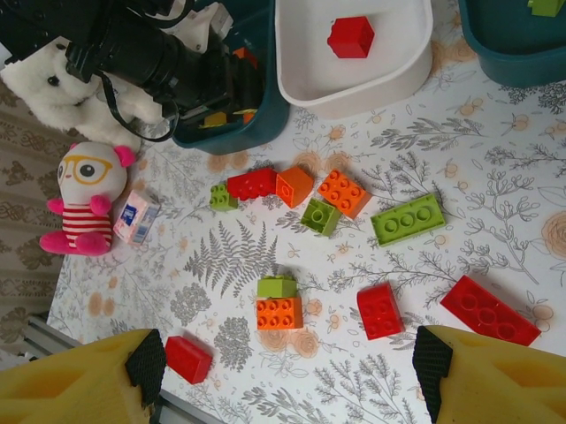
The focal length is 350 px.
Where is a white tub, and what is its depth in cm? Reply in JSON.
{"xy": [331, 86], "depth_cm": 41.8}
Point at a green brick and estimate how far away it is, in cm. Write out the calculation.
Position in the image: (417, 216)
Endpoints: (375, 231), (439, 208)
Size in the image = sqrt((439 - 375)**2 + (231 - 208)**2) = 68 px
Actual size ~ 6.3 cm
Depth = focal length * actual size / size in the image = 350 * 6.3 / 68 = 32.4 cm
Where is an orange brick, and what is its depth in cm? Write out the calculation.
Position in the image: (342, 193)
Endpoints: (325, 180), (362, 208)
Size in the image = sqrt((362 - 325)**2 + (208 - 180)**2) = 46 px
Actual size ~ 4.9 cm
Depth = focal length * actual size / size in the image = 350 * 4.9 / 46 = 37.3 cm
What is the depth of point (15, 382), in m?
0.06
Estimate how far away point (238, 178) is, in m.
0.43
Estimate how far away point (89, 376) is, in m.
0.07
